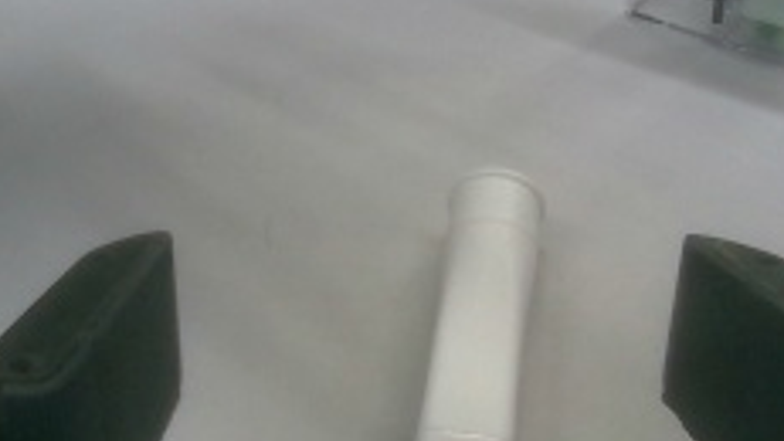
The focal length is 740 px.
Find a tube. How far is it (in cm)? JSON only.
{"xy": [476, 344], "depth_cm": 16.2}
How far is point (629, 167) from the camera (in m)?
0.228
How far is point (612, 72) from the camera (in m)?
0.265
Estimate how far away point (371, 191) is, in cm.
23.7
